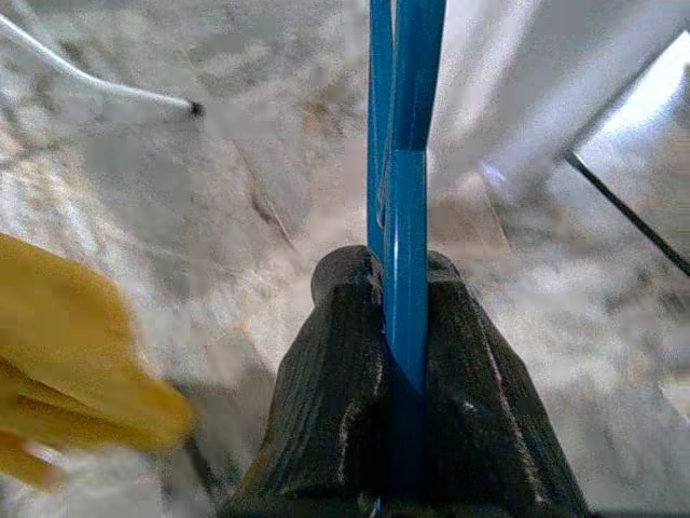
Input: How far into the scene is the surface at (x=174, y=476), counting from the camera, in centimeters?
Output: 64.7
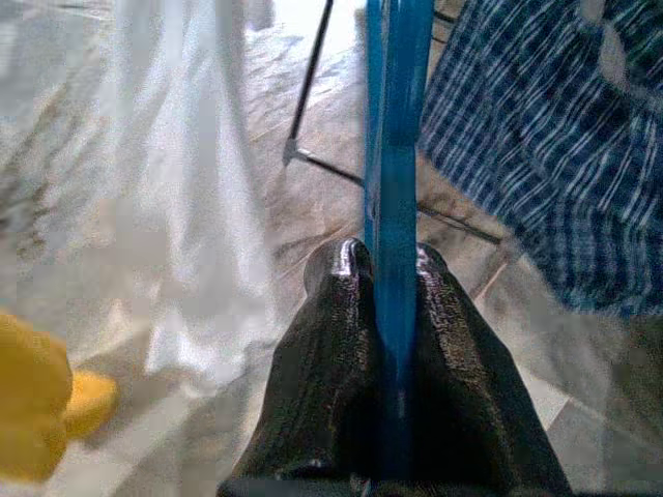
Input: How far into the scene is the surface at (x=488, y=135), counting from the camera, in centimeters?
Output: 41.5
